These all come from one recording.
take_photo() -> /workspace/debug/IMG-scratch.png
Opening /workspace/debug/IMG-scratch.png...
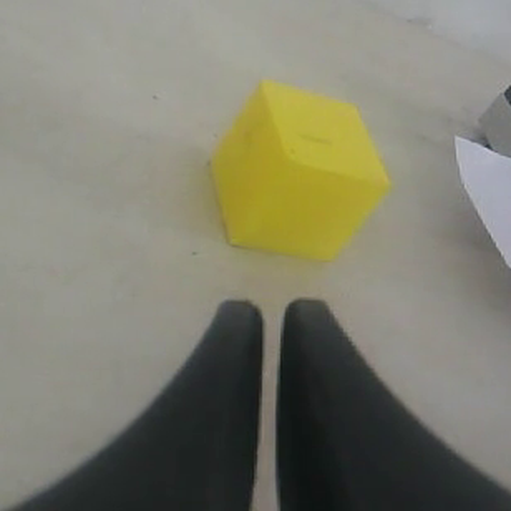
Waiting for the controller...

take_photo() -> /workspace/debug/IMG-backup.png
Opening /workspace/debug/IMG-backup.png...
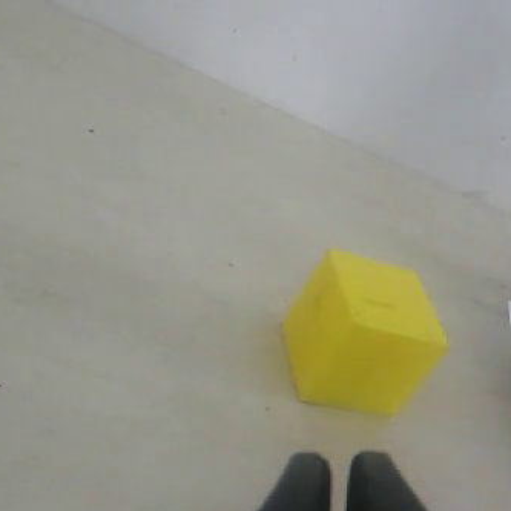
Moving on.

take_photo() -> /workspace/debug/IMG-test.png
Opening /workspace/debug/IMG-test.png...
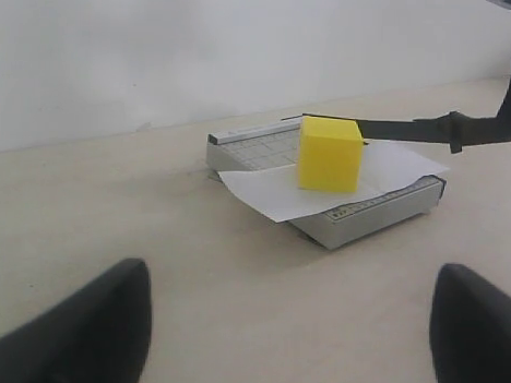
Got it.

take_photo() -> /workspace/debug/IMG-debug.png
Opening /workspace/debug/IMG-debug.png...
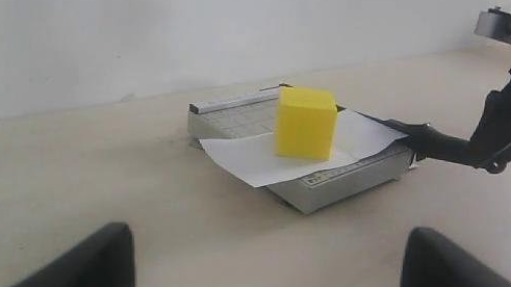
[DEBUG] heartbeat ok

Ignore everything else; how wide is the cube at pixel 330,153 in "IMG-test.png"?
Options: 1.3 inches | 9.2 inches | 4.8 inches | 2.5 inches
2.5 inches
